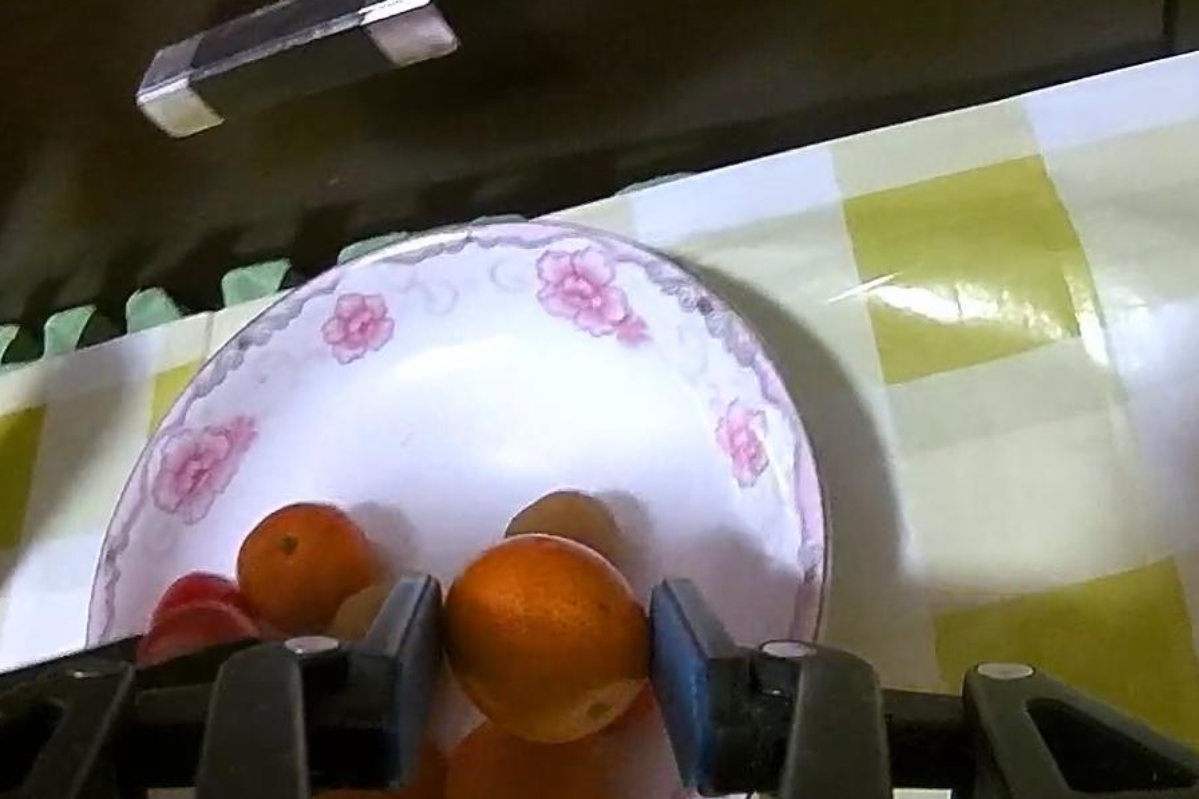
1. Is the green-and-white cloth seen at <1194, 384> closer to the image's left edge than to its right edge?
No
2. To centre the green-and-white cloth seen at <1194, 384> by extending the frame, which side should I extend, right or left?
Right
